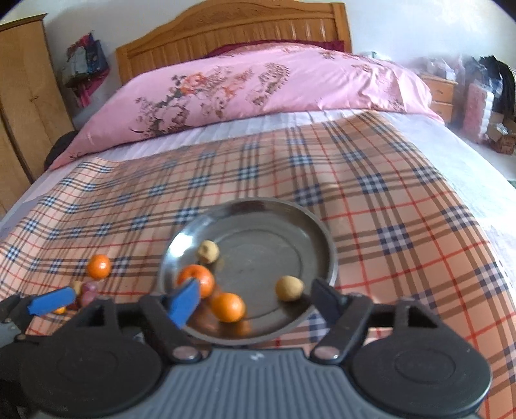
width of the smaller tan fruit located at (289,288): 3 cm
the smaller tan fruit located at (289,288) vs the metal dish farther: The metal dish
